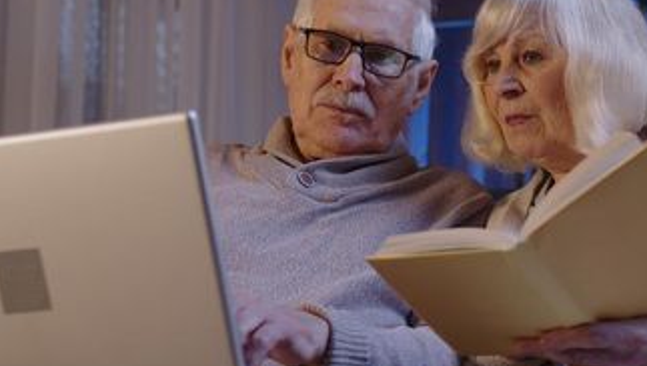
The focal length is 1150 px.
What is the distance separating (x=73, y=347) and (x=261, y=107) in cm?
157

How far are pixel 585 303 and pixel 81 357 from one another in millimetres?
433

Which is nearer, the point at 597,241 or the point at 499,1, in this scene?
the point at 597,241

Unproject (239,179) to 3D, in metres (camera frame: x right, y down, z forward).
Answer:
(-0.12, -0.01, 1.60)

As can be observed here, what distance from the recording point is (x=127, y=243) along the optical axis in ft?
2.92

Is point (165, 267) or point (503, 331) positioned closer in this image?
point (165, 267)

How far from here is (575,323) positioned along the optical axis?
103 centimetres

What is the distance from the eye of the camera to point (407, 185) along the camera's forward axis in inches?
60.3

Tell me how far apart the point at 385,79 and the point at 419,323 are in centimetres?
38

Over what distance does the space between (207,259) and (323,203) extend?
0.64 m

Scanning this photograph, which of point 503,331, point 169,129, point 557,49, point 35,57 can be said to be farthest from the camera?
point 35,57

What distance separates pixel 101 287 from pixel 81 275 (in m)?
0.02

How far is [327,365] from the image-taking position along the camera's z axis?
115cm

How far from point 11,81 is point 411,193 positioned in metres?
1.10

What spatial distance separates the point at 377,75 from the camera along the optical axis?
5.27 feet

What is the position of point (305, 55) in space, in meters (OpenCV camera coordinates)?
(-0.03, -0.18, 1.65)

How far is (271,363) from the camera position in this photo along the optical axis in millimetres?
1325

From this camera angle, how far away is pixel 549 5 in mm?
1408

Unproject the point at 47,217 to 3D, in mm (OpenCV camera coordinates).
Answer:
(-217, 27, 915)

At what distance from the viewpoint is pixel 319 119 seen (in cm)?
161

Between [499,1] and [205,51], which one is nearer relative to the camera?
[499,1]

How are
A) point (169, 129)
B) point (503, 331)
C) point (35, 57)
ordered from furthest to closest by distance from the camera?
point (35, 57) → point (503, 331) → point (169, 129)

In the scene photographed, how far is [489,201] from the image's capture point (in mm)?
1530
